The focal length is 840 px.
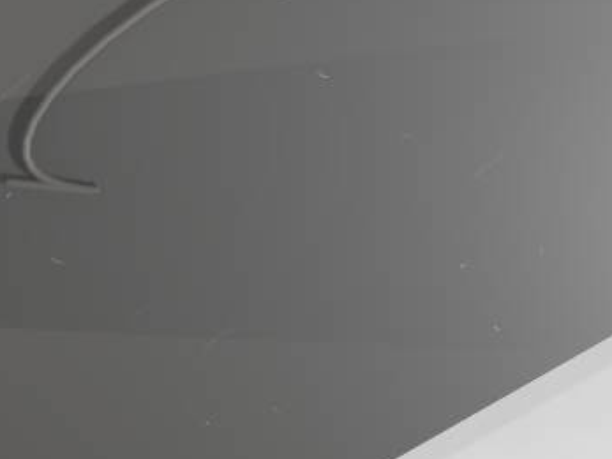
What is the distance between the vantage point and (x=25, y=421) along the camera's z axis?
17.70 inches

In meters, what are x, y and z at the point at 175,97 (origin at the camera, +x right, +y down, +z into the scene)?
(-0.061, -0.062, 0.390)

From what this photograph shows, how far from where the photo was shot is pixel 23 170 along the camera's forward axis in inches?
15.68

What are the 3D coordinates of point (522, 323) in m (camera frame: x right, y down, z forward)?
(0.112, 0.049, 0.445)

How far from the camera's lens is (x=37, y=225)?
1.341 feet

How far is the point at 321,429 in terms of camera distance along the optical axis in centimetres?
46.2

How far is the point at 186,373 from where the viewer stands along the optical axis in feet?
1.458

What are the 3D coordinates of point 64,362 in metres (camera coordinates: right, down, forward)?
(-0.128, 0.070, 0.438)

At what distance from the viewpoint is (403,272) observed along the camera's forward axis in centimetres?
43.0

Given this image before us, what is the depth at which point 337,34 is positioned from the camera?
38.4 centimetres

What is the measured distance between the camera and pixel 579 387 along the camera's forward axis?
0.883 metres

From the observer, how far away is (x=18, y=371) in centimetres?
43.8
